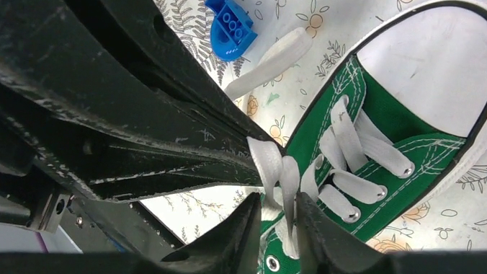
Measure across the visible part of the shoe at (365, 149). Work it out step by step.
Real span ≈ 8.2 cm
Endpoints: (319, 91), (411, 207)
Span in the image = √((411 - 319)² + (207 - 91)²) = 148 px
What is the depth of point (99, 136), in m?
0.110
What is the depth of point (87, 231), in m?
0.396
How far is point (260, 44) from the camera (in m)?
0.236
